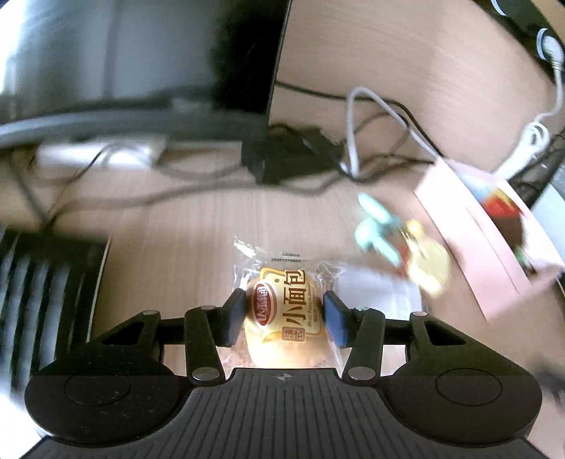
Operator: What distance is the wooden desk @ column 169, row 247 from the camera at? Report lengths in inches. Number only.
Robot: 8
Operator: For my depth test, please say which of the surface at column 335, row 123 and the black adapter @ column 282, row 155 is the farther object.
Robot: surface at column 335, row 123
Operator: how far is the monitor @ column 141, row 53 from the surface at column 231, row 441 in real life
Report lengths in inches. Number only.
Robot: 8
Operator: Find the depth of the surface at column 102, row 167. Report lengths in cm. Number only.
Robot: 24
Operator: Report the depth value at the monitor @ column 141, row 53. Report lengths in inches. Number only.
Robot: 5
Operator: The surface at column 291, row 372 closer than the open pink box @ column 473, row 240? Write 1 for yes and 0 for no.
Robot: 1
